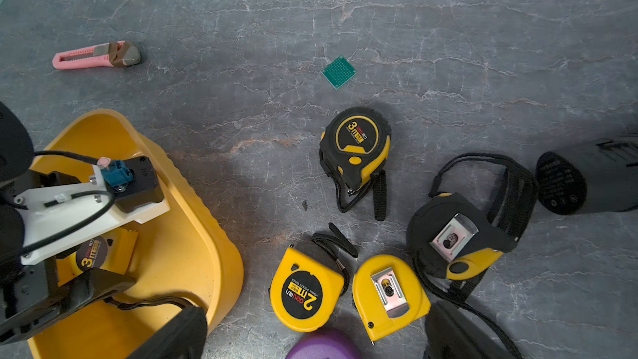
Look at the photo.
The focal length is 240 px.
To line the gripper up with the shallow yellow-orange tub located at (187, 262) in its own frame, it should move 140 mm to the left and 93 mm down.
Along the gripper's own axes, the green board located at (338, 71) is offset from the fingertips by 24 mm to the right, 77 mm up and 240 mm forward.
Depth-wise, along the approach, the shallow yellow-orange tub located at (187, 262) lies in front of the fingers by 133 mm.
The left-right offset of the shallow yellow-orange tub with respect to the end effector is 140 mm to the left.
